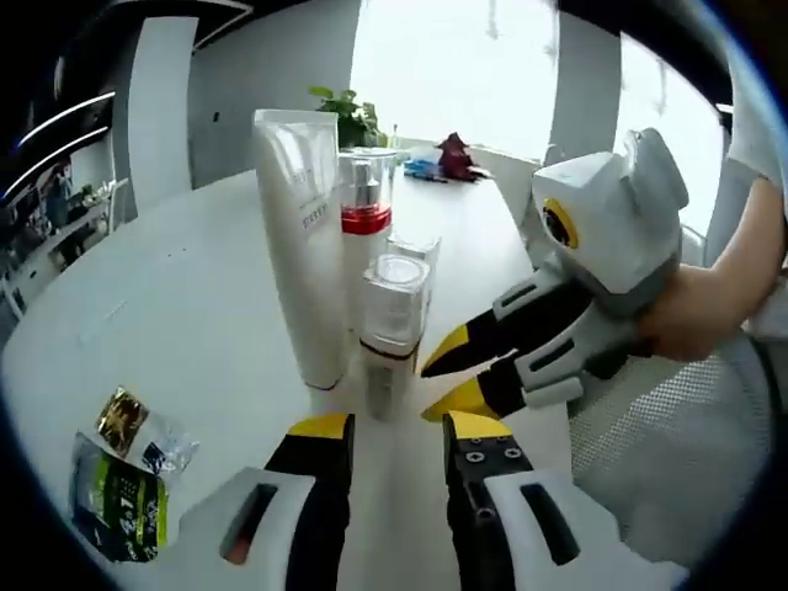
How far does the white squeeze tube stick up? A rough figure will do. 184 mm.
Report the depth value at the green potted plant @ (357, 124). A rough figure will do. 706 mm.
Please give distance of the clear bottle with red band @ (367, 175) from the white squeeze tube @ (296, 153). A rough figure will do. 64 mm.
